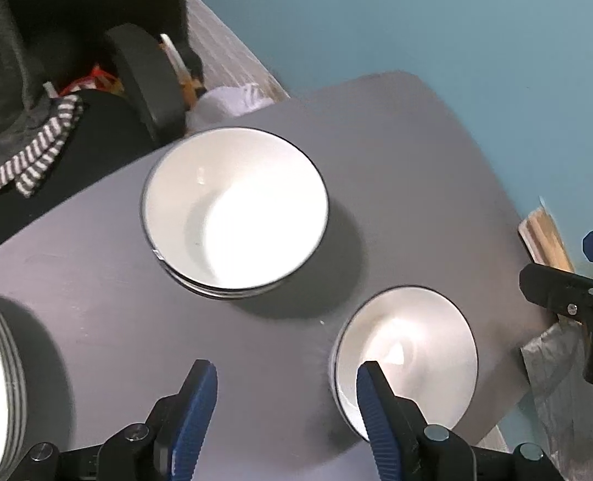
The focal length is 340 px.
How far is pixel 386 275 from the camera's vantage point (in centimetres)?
26.1

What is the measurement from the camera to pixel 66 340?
0.203 meters

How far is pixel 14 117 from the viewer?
0.419 meters

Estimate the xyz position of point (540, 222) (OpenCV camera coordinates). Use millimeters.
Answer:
(236, -25, 265)

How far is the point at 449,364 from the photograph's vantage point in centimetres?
21.0

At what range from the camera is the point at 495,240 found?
29.0 centimetres

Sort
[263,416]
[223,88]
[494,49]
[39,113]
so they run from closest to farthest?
[263,416] < [494,49] < [39,113] < [223,88]

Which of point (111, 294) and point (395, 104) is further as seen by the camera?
point (395, 104)

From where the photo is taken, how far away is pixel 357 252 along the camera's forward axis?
0.860 ft

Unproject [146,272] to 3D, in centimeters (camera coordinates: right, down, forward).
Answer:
(-11.0, 2.2, 23.0)

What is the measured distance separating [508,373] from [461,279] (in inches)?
4.09

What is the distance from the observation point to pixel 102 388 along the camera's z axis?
19.8cm

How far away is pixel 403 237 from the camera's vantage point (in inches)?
10.76

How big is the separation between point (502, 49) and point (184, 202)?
31.5 centimetres

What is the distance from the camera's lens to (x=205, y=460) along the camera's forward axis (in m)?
0.196

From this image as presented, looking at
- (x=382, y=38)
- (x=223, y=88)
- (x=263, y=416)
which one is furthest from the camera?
(x=223, y=88)

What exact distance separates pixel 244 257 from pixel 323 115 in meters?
0.157

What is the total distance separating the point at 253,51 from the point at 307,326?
624 mm

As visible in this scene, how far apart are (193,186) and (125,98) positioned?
0.461 m

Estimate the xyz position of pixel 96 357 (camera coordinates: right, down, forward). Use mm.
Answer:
(-146, 82, 204)

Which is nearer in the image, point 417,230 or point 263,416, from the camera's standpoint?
point 263,416

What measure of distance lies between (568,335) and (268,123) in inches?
13.90

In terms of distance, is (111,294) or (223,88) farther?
(223,88)
